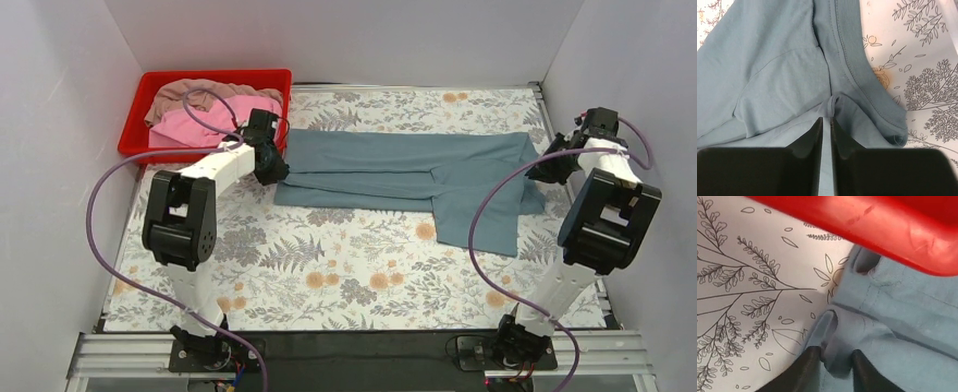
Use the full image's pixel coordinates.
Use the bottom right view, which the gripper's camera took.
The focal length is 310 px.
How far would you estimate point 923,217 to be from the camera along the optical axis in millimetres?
80

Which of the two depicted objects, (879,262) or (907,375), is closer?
(879,262)

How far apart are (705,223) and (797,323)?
0.216ft

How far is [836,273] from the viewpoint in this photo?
0.162 m

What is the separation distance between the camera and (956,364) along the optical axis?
197mm

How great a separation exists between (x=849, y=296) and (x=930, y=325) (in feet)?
0.184

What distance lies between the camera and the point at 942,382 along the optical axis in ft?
0.650

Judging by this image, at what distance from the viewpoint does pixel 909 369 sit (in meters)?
0.188

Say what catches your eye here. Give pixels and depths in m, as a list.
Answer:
- red tray (850, 203): 0.075 m

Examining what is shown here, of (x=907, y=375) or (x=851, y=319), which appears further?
(x=907, y=375)

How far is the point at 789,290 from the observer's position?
0.160m

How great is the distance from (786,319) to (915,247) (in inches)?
3.90

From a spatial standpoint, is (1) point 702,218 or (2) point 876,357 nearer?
(1) point 702,218

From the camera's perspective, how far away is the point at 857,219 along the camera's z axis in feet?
0.250

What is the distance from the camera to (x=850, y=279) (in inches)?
6.39

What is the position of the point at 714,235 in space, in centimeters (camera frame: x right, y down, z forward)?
(-5.2, -2.7, 14.5)

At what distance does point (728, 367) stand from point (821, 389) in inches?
2.20

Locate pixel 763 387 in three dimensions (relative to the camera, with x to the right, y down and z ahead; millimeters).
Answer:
(-20, 29, 94)
